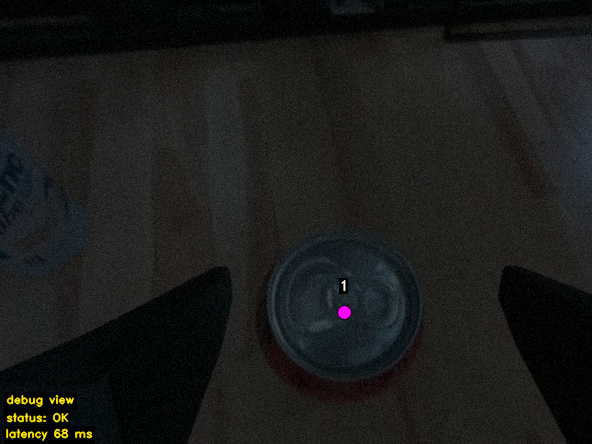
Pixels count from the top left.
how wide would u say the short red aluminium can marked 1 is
2 in
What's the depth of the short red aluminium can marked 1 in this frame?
5 in
